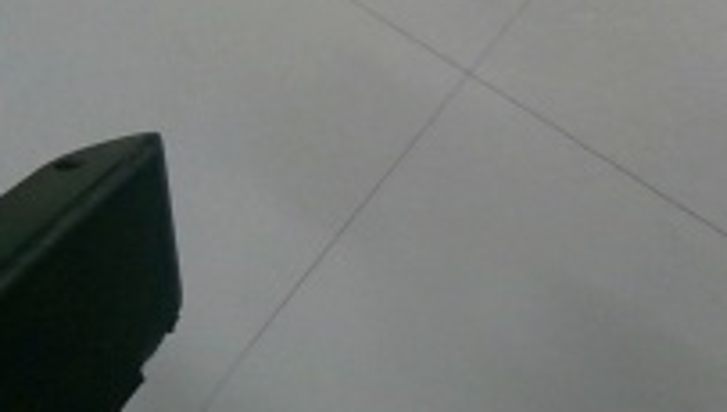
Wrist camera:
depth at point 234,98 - 19.5 cm
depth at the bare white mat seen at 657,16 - 17.3 cm
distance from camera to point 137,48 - 20.7 cm
